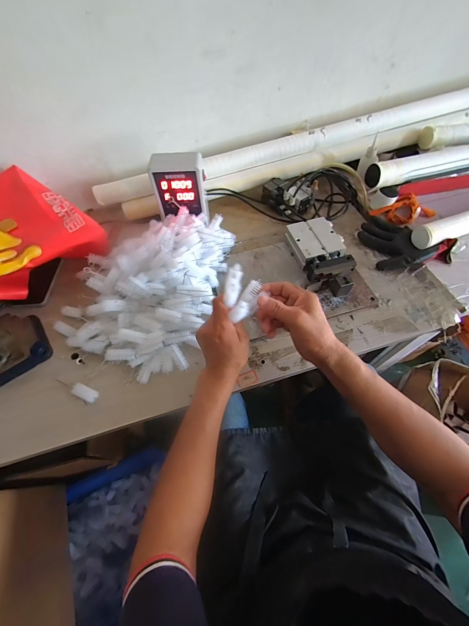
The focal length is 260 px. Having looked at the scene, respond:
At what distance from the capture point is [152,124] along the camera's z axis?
63.0 cm

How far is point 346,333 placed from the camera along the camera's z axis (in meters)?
0.514

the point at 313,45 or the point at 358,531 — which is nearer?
the point at 358,531

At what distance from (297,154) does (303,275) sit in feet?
1.194

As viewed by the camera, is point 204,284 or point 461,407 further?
point 461,407

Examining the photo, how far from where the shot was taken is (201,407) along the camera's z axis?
386mm

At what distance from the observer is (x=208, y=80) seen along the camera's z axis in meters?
0.590

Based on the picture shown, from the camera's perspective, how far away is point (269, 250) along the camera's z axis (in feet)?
2.056

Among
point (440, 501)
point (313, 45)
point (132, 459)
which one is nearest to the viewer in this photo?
point (440, 501)

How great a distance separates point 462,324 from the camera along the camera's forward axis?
105.4 centimetres

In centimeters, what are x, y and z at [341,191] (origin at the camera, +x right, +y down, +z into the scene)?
(30.8, -34.9, 73.9)

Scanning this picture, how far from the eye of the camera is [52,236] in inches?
20.15

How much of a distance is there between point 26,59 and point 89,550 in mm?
1280

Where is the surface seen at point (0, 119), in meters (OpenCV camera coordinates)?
(-0.505, -0.417, 0.555)

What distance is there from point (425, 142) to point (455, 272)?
1.330ft

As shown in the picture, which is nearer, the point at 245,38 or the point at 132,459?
the point at 245,38

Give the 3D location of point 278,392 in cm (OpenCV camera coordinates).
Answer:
(19.5, 35.0, 113.4)

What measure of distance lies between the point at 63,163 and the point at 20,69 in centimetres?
17.2

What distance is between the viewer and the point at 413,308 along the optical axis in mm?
543

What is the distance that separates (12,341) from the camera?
49.3 centimetres

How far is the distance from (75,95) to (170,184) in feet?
0.971

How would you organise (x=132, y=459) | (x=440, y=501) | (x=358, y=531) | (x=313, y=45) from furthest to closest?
(x=132, y=459) > (x=313, y=45) > (x=358, y=531) > (x=440, y=501)

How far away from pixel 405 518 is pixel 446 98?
109.8 centimetres
